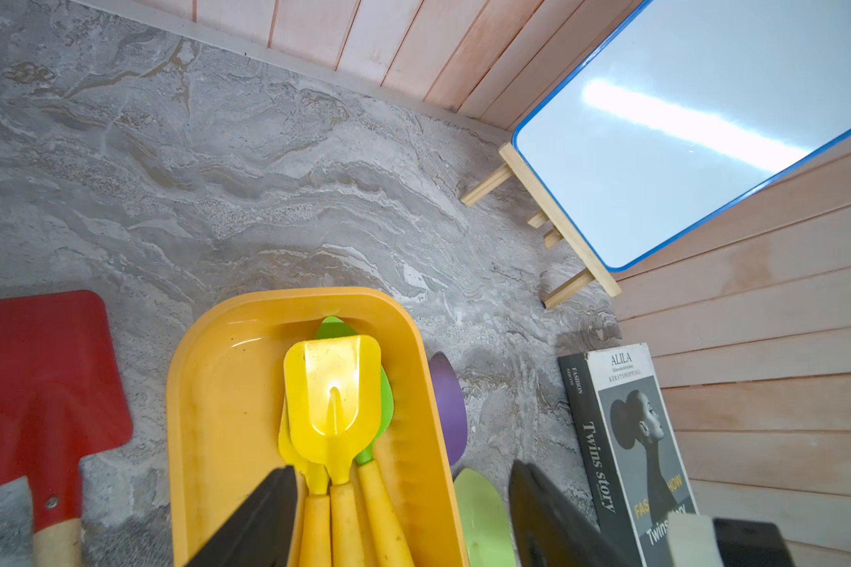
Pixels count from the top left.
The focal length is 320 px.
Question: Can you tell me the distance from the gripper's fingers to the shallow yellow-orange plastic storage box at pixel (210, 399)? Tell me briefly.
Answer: 184mm from the fingertips.

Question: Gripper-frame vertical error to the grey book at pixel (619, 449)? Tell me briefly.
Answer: It's 247mm down.

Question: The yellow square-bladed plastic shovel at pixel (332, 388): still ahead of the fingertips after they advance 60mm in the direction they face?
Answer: Yes.

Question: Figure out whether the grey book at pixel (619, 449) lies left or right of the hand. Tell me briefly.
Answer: Right!

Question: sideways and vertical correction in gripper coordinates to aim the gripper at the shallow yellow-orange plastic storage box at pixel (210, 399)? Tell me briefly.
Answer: Shift 132mm left and 73mm down.

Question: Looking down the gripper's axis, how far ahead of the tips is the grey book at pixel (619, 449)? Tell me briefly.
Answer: I'd say 208mm.

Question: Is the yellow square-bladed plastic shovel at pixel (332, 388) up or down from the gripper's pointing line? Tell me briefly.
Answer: It's down.

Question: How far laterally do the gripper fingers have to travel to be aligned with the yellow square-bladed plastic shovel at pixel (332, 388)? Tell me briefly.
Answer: It's 52mm left.

